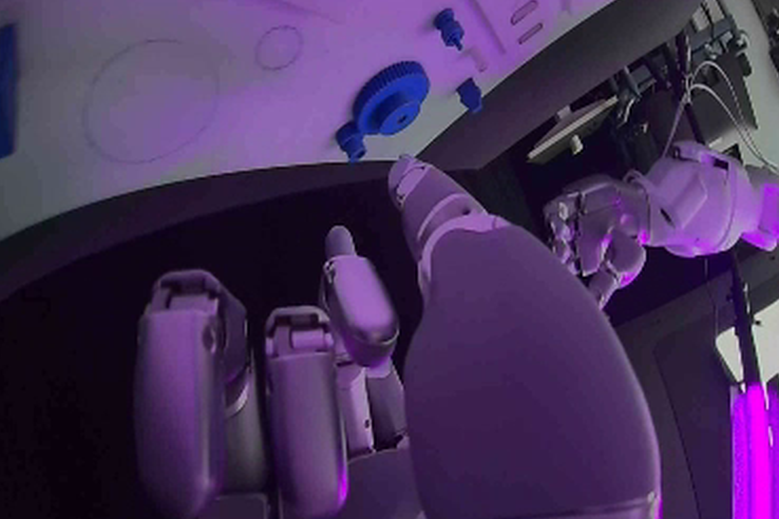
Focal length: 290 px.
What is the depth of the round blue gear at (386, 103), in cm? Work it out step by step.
True size ≈ 5.8 cm
Edges: (357, 127), (425, 73)
Size in the image = √((425 − 357)² + (127 − 73)²) = 87 px
Depth = focal length × true size ÷ size in the image = 290 × 5.8 ÷ 87 = 19.3 cm
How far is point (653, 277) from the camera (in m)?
2.28
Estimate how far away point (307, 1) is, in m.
0.09
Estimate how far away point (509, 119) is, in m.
0.46
